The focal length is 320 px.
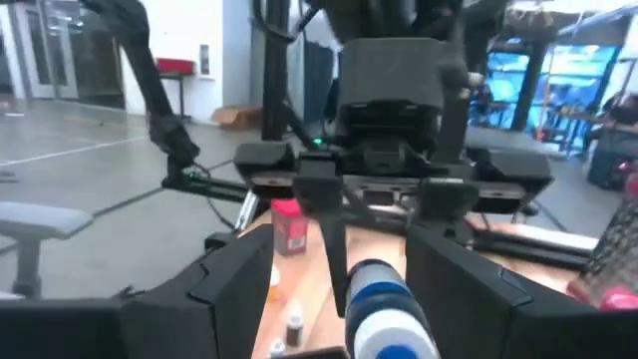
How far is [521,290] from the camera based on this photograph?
0.205 ft

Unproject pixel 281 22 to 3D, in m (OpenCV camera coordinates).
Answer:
(-0.062, -0.285, 0.575)

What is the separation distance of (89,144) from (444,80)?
14.775ft

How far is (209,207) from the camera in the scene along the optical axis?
8.299 ft

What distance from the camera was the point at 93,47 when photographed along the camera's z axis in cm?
494.7

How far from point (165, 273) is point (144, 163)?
2146 mm

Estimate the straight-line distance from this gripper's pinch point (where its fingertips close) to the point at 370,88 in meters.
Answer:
0.075

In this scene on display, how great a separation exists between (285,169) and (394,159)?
2.61 inches

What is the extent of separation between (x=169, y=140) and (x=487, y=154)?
68.8cm

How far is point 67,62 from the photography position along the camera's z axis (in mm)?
4857

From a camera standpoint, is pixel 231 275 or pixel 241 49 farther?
pixel 241 49

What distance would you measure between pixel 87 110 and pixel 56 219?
5.722 metres

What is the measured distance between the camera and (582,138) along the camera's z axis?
4.493 metres

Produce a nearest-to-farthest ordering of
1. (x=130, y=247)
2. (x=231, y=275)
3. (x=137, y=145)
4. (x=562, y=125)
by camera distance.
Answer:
1. (x=231, y=275)
2. (x=130, y=247)
3. (x=137, y=145)
4. (x=562, y=125)

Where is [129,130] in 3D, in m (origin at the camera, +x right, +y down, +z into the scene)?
(-2.653, -0.733, 4.546)

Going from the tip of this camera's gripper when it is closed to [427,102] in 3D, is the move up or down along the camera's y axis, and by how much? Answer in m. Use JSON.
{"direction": "up", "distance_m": 0.055}

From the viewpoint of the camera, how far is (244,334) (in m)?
0.077

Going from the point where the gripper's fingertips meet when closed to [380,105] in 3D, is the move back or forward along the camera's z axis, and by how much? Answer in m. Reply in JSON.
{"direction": "forward", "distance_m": 0.045}

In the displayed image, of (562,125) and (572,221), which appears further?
(562,125)

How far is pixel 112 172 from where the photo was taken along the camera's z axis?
10.132 ft

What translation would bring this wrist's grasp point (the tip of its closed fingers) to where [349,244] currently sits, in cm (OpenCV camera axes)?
(5.0, 9.7, 48.7)

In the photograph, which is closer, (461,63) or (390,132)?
(461,63)

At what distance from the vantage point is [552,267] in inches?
22.65

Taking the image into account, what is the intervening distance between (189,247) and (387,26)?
200.8cm

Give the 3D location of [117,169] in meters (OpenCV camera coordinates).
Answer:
(-1.984, -0.128, 3.194)

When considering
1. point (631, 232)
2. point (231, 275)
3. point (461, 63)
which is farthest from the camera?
point (631, 232)

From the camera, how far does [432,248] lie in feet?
0.282
